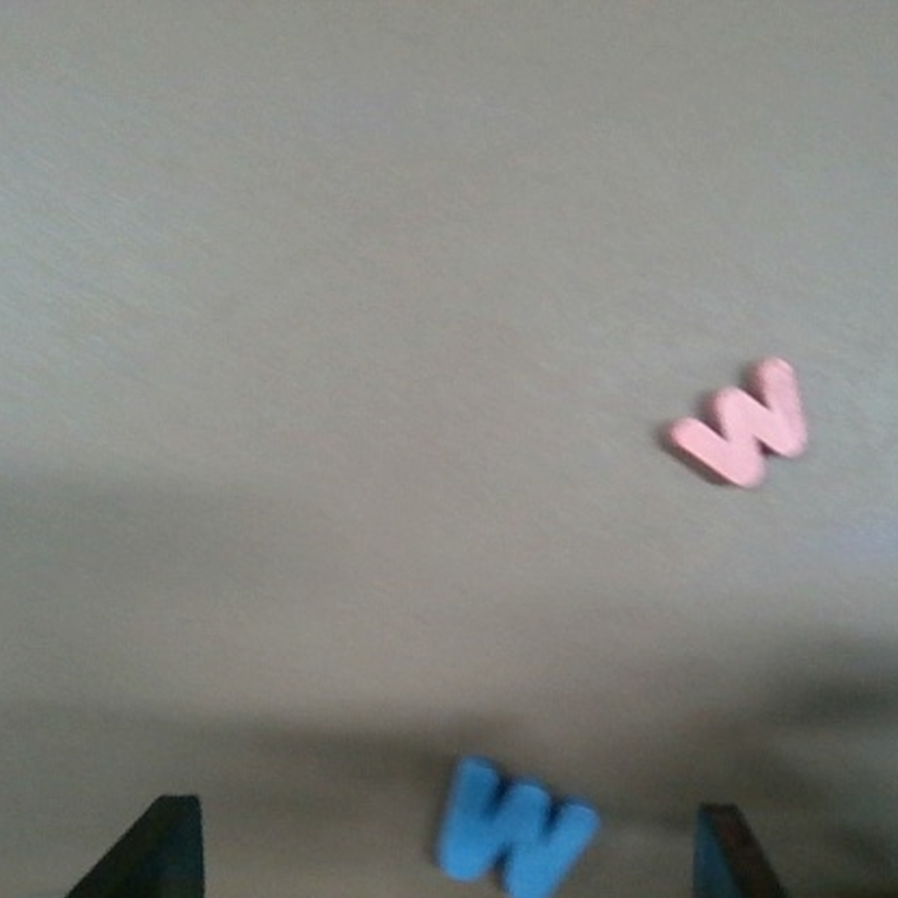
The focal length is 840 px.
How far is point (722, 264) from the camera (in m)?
0.220
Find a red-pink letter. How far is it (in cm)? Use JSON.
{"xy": [741, 426], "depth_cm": 21.7}
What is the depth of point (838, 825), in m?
0.237
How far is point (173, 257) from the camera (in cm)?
20.6
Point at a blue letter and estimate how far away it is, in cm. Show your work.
Pixel: (512, 827)
Opposite edges: (442, 807), (575, 864)
Span in pixels = sqrt((575 - 442)**2 + (864 - 807)**2) = 145 px
Actual span ~ 3.9 cm
Distance = focal length * actual span / span in pixels = 840 * 3.9 / 145 = 22.6 cm
